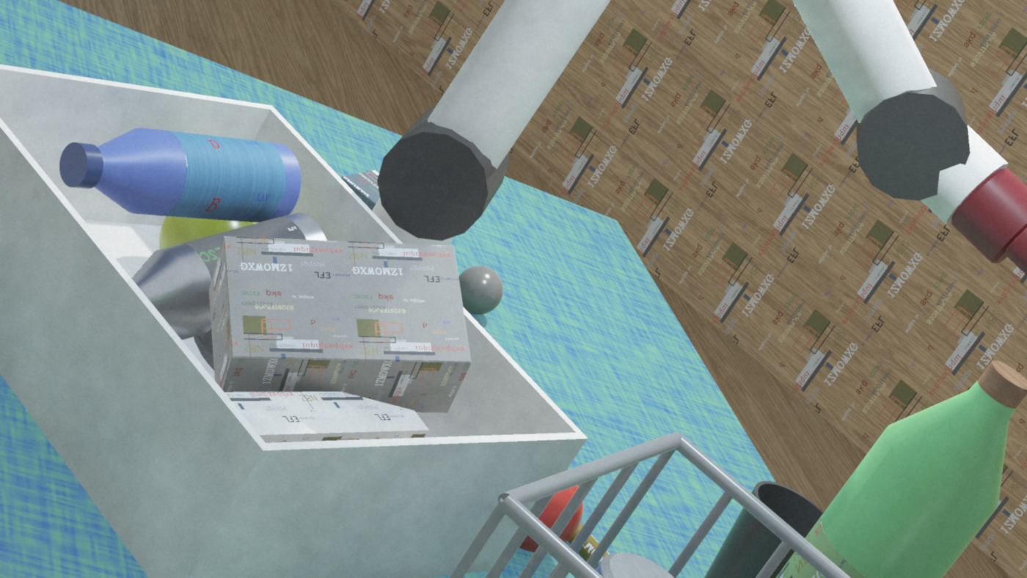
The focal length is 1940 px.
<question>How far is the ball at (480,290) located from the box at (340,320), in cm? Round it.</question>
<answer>about 45 centimeters</answer>
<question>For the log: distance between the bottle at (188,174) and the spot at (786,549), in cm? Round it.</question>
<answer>about 47 centimeters</answer>
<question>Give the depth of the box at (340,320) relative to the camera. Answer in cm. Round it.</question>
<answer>about 123 centimeters</answer>
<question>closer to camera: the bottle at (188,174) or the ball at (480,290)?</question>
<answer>the bottle</answer>
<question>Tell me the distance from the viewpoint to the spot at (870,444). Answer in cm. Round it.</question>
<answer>about 460 centimeters</answer>
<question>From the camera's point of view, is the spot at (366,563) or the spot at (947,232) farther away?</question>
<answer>the spot at (947,232)</answer>
